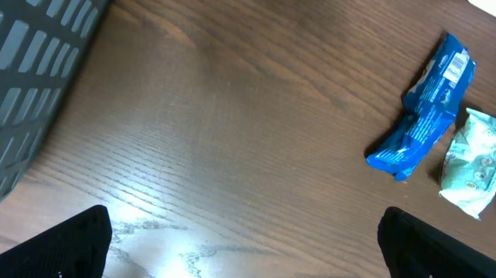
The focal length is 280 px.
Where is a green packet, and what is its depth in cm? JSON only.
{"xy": [478, 160], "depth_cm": 32.5}
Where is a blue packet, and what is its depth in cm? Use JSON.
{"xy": [433, 98], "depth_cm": 29.9}
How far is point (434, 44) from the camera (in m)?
0.340
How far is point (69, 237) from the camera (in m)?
0.077
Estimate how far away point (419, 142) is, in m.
0.297
